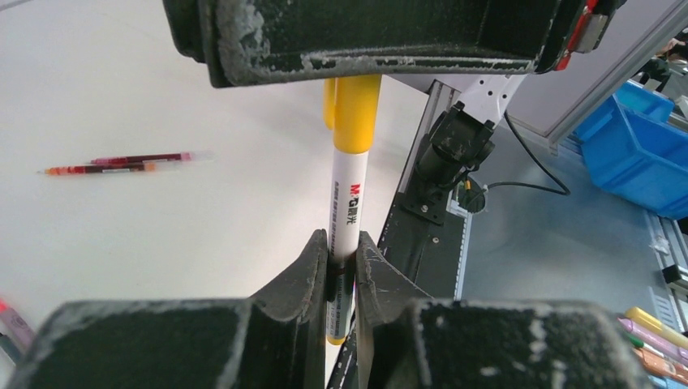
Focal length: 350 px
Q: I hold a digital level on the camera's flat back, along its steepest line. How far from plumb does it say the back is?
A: 49 deg
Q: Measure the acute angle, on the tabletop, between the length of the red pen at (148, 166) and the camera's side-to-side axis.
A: 19 deg
